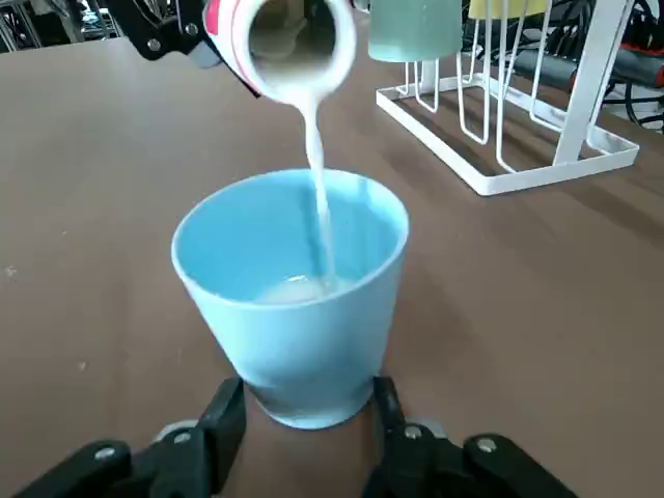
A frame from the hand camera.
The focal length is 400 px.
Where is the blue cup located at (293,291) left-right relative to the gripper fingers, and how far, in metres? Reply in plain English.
Just about 0.009 m left.
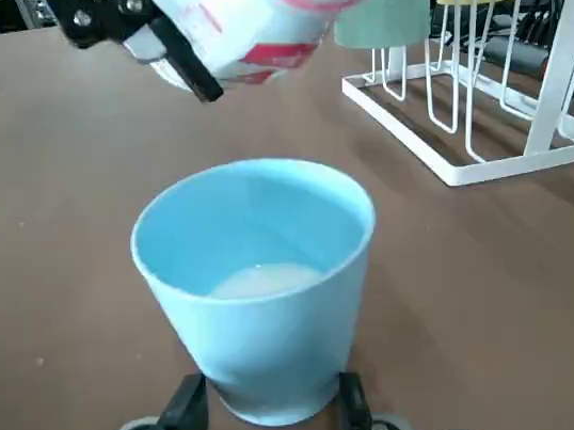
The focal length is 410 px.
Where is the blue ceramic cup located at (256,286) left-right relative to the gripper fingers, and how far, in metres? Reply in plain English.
Just about 0.008 m left.
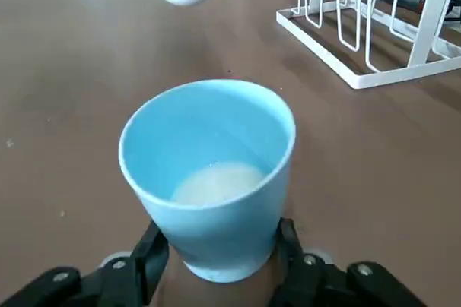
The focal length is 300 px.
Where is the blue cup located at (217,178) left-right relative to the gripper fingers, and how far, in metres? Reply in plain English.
Just about 0.004 m left.
